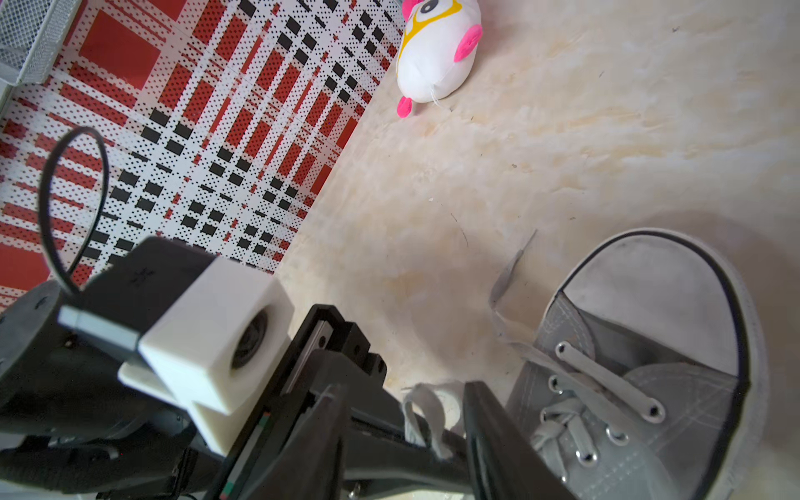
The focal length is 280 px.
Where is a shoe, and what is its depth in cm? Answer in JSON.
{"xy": [649, 367], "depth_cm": 12.4}
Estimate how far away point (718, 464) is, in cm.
11.0
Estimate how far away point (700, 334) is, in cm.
12.0
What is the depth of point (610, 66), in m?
0.235
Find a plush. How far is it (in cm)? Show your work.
Location: (437, 51)
Edge pixels: (397, 59), (474, 59)
Size in pixels = 474 − 397 = 77 px
Real size ≈ 9.4 cm
Depth = focal length × real size / size in pixels = 280 × 9.4 / 77 = 34.2 cm
